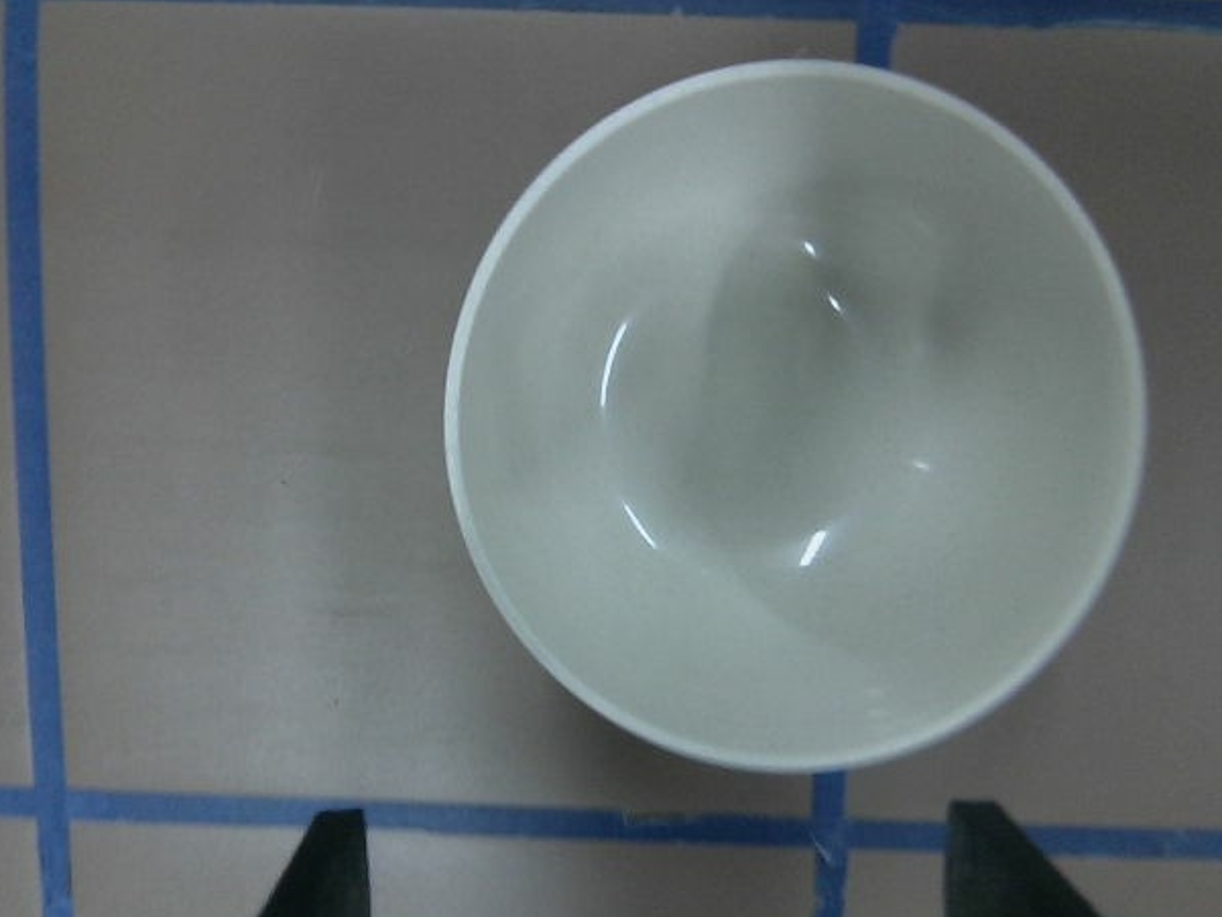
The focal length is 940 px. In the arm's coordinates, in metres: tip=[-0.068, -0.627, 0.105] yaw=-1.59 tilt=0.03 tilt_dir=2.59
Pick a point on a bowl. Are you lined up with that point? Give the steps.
Bowl: pixel (796, 387)
Going straight down, the gripper lands at: (635, 709)
Error right in the picture: about 0.050 m
Error up in the picture: about 0.071 m
Picture right, in the arm's axes = (cos(yaw), sin(yaw)) = (cos(-1.59), sin(-1.59)) = (-0.019, -1.000)
Picture up, in the arm's axes = (-sin(yaw), cos(yaw)) = (1.000, -0.019)
Move = error right * picture right + error up * picture up = 0.050 * (-0.019, -1.000) + 0.071 * (1.000, -0.019) = (0.070, -0.051) m
Goal = tip + move = (-0.068, -0.627) + (0.070, -0.051) = (0.002, -0.678) m
Length of the move = sqrt(0.070^2 + (-0.051)^2) = 0.087 m
Lined up (within 0.02 m)? 0.087 >= 0.02, so no
